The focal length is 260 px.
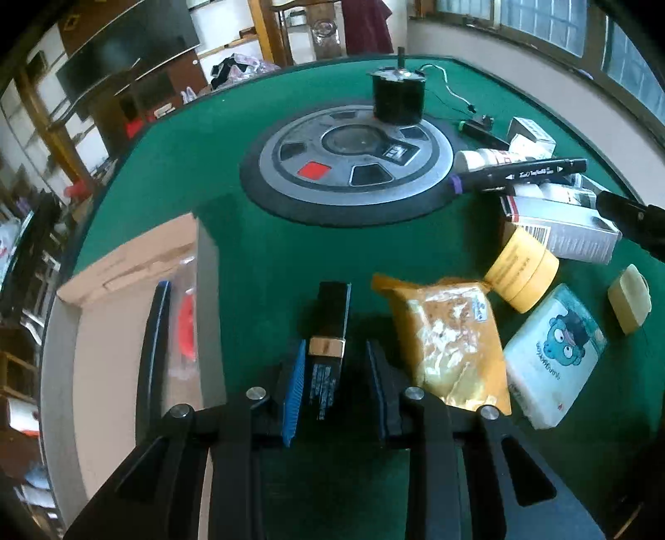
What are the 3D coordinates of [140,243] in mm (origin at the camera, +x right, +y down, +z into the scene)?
(-138, -29, 143)

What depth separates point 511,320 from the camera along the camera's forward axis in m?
0.123

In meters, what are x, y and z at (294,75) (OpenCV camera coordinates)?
(-0.078, -0.416, 0.384)

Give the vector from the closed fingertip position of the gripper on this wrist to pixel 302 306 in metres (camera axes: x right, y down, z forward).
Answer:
(-0.017, -0.021, 0.014)

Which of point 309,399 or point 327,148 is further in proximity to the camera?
point 327,148

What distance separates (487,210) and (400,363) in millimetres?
133

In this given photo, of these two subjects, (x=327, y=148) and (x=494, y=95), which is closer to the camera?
(x=327, y=148)

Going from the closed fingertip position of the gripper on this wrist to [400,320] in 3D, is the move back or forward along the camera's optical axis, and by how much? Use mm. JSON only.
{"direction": "back", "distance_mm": 22}

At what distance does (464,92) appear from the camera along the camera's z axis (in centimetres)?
28.8

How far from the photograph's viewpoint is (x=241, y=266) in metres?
0.163

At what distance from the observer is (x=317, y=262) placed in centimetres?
15.7

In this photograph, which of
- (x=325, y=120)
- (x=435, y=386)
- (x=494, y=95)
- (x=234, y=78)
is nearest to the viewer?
(x=435, y=386)

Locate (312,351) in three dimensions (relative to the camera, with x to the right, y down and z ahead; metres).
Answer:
(-0.010, 0.031, 0.113)

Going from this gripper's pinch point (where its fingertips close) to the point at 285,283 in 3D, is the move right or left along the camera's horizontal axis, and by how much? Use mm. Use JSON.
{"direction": "left", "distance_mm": 29}

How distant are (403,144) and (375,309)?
166 mm

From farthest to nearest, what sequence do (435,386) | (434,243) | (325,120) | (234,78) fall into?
1. (234,78)
2. (325,120)
3. (434,243)
4. (435,386)

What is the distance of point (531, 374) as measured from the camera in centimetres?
8.9

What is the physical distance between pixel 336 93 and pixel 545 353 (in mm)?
389

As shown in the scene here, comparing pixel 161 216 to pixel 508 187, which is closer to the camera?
pixel 508 187

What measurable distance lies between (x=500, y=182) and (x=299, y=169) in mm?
160

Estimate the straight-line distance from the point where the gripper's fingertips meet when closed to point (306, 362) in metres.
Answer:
0.023

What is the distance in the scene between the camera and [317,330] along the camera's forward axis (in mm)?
118

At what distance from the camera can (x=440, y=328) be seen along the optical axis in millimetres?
96

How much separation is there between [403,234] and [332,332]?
83 millimetres

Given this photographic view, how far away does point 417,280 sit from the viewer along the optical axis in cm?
14.3

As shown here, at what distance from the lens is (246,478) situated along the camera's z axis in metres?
0.044

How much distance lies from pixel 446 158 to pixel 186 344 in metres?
0.248
